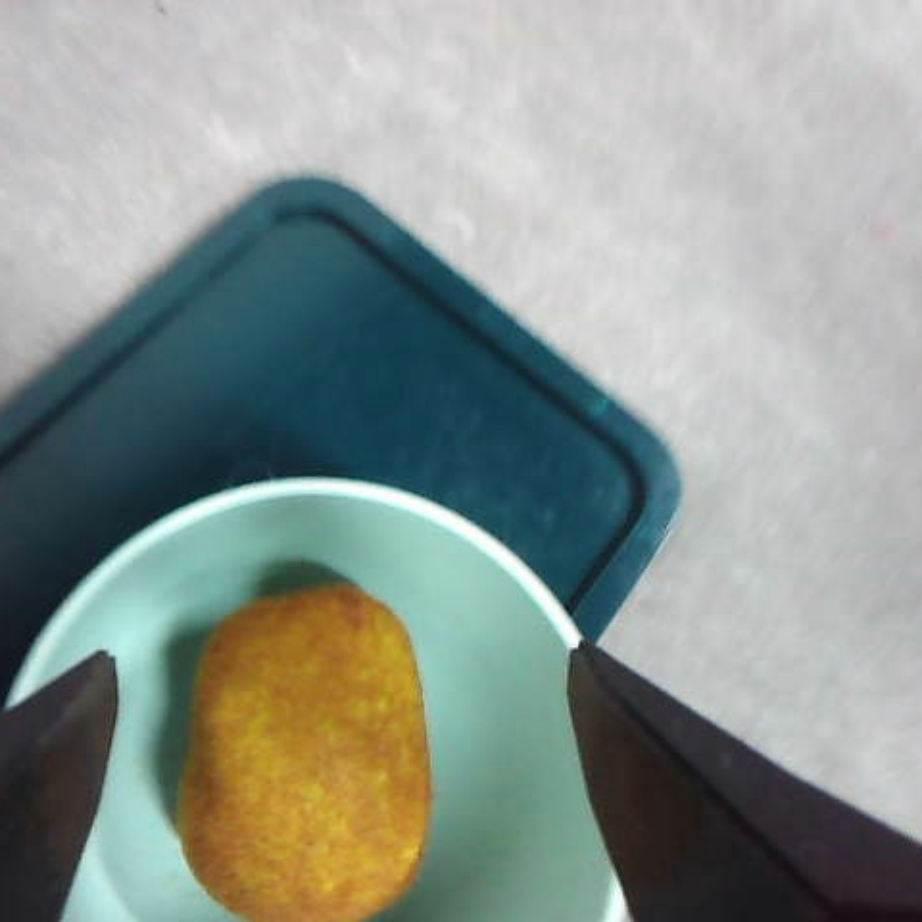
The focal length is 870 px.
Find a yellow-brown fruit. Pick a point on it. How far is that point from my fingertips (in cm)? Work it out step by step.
Where the fingertips would meet: at (354, 671), depth ~ 12.3 cm
Yellow-brown fruit: at (308, 752), depth ~ 18.4 cm
Ahead = object depth - fingertip depth = 18.4 - 12.3 = 6.1 cm
Right of the fingertips ~ -0.9 cm
Down from the fingertips ~ 3.1 cm
Straight-line distance = sqrt(ahead**2 + right**2 + down**2) = sqrt(6.1**2 + (-0.9)**2 + 3.1**2) = 6.9 cm
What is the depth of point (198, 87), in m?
0.29
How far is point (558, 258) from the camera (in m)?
0.29
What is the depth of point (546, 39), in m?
0.33
